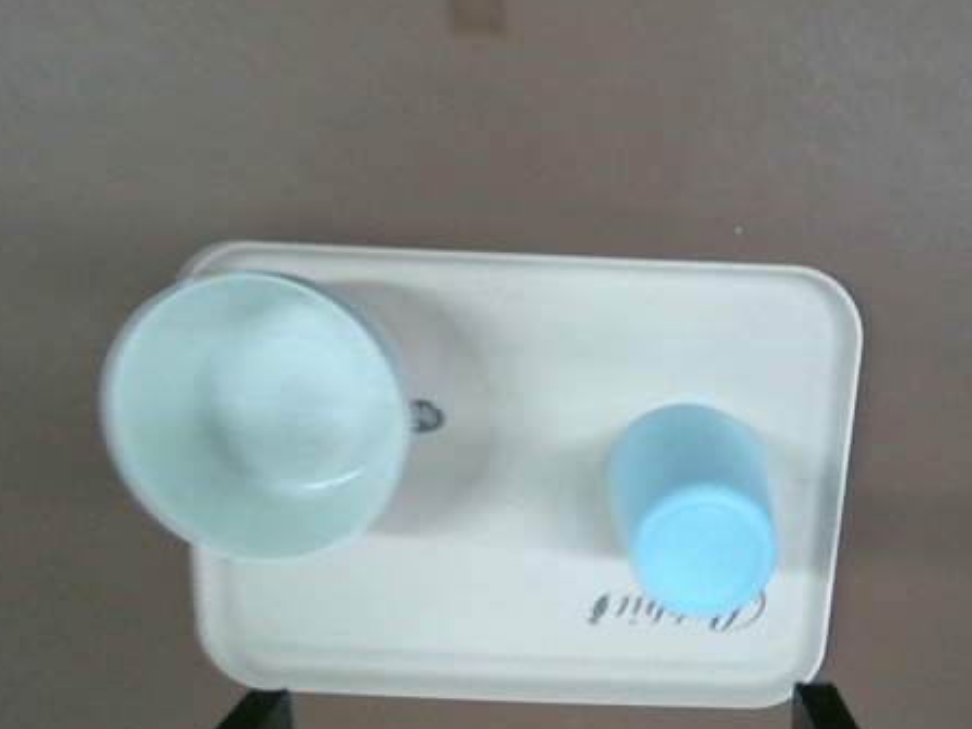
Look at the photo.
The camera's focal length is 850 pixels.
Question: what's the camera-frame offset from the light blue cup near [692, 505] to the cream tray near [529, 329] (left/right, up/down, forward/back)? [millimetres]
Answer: Left 67 millimeters, up 70 millimeters, forward 64 millimeters

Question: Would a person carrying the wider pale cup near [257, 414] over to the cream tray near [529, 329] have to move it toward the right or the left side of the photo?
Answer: Right

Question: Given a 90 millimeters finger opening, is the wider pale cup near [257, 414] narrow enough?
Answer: No

